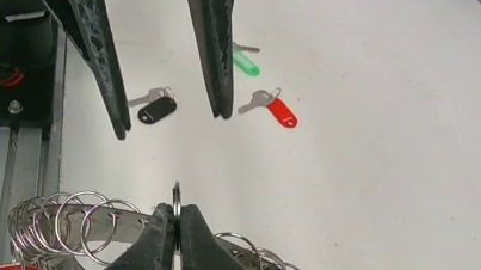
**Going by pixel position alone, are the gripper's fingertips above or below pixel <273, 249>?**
The gripper's fingertips appear above pixel <273, 249> in the 2D image.

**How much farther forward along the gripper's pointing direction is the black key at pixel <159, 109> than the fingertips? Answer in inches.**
10.9 inches more.

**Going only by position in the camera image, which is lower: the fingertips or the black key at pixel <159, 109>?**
The fingertips are lower in the camera image.

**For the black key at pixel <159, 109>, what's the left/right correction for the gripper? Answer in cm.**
Something like 2.5 centimetres left.

